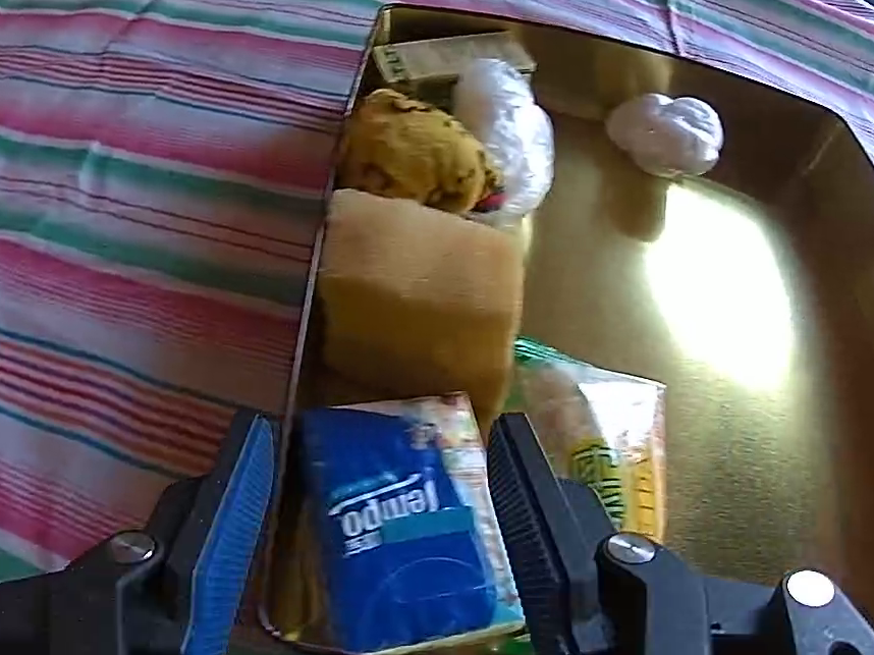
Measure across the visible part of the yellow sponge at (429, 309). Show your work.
Actual span: about 6.0 cm
Edge pixels: (319, 275), (514, 335)
Span in the image = sqrt((514 - 319)^2 + (335 - 275)^2) = 204 px
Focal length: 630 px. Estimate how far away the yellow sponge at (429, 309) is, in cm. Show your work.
Depth = focal length * actual span / span in the image = 630 * 6.0 / 204 = 18.5 cm
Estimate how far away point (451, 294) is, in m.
0.178
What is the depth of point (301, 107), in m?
0.307
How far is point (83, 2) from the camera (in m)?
0.361
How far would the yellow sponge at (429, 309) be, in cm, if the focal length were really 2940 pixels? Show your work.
Depth = focal length * actual span / span in the image = 2940 * 6.0 / 204 = 86.5 cm
